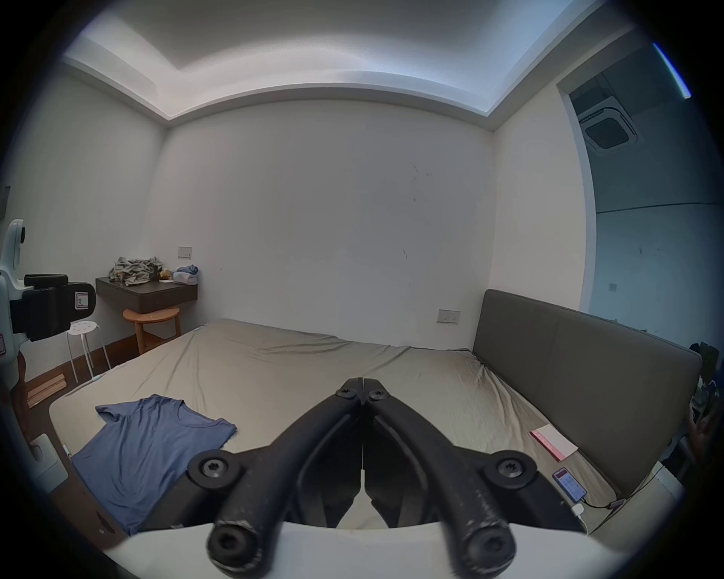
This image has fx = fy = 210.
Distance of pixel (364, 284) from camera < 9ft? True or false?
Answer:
true
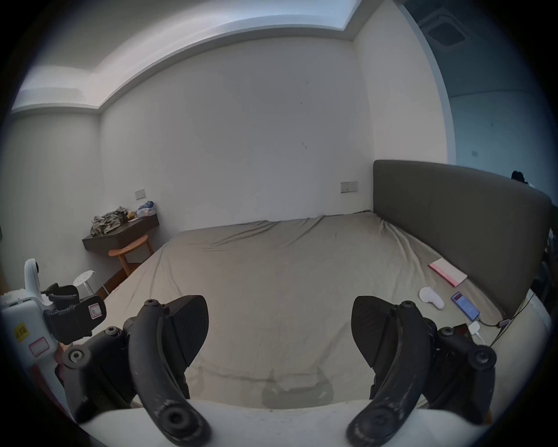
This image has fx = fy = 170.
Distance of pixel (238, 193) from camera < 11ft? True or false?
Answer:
true
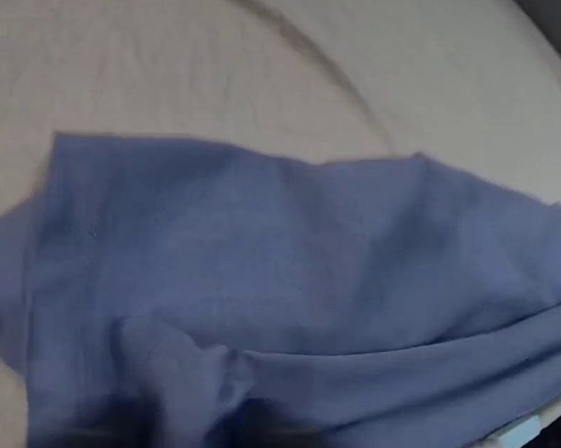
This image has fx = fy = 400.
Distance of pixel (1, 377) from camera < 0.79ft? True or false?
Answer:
true
